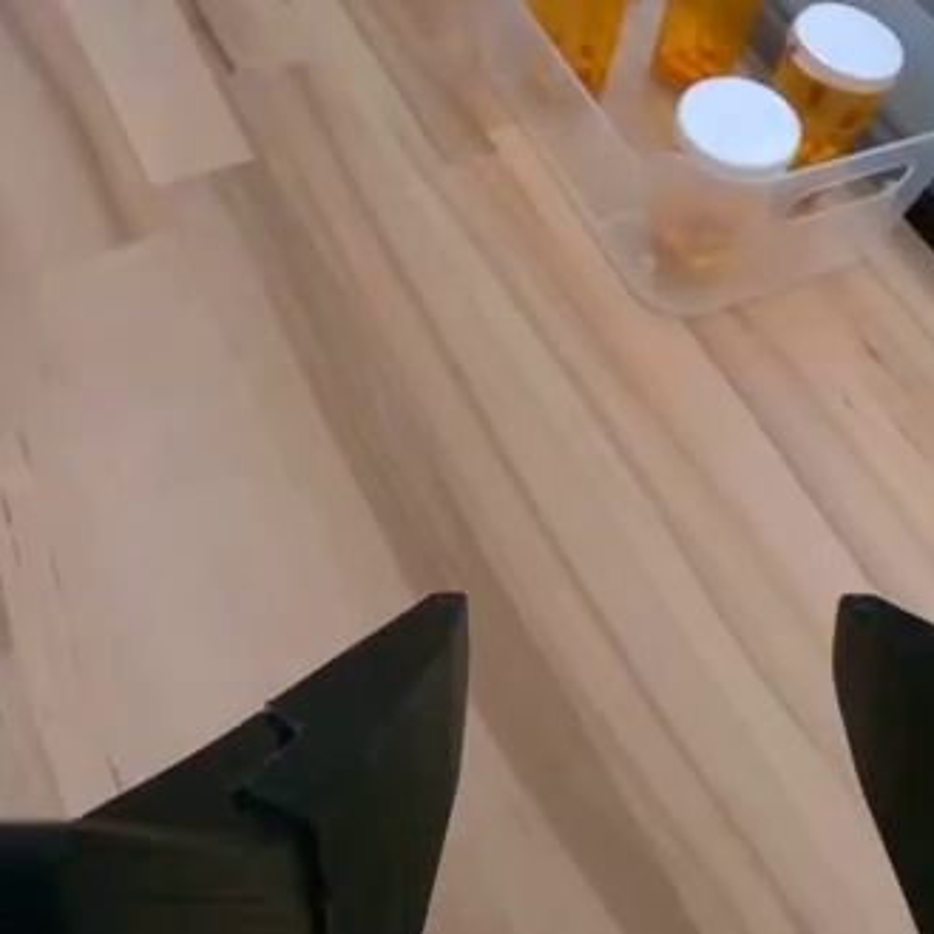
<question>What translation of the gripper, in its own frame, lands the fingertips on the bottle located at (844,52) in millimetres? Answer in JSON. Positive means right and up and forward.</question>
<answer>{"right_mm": 91, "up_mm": 83, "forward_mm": 295}</answer>
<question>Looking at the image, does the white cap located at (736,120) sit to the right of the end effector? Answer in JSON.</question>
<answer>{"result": true}</answer>
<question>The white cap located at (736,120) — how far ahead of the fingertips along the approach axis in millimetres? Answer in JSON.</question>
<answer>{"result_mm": 248}</answer>
